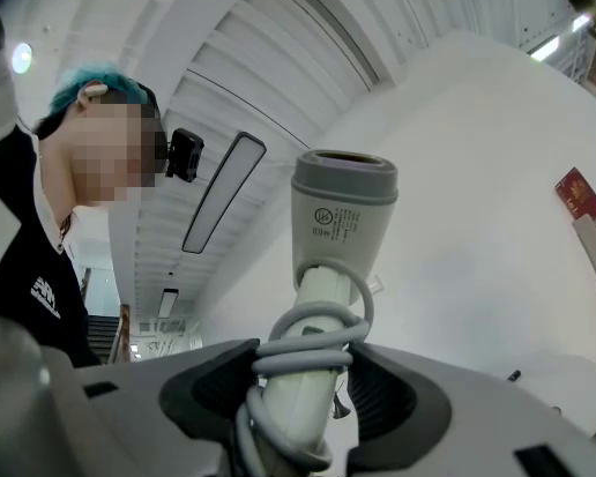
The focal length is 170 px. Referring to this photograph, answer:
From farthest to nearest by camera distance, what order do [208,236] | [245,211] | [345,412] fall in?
[245,211]
[208,236]
[345,412]

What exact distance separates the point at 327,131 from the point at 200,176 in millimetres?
1161

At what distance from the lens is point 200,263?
2332 millimetres

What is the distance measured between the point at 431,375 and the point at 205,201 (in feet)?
4.53

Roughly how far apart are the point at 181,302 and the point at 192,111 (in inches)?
134.16

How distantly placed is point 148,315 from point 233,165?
403.5cm

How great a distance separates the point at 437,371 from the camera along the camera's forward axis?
4.1cm

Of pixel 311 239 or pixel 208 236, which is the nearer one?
pixel 311 239

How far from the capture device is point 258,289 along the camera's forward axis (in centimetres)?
162.6

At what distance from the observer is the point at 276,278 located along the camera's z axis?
1.46 metres

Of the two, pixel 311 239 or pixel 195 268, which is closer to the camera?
pixel 311 239

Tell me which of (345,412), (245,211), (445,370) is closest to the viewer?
(445,370)

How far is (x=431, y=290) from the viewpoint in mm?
656

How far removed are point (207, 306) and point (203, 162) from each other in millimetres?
2323

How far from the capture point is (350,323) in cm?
8.6

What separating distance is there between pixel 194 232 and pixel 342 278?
1.56 meters

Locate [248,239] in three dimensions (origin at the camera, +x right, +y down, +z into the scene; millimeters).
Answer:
(-555, 8, 1946)

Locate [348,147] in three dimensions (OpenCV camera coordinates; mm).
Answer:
(363, -683, 1205)

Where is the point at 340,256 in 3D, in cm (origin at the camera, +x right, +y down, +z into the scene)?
(2.5, 1.1, 10.1)

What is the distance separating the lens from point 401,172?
0.89 meters

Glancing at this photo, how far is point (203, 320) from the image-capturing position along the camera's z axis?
8.859 ft

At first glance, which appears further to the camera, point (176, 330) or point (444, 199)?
point (176, 330)

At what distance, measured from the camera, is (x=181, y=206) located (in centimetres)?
155.3
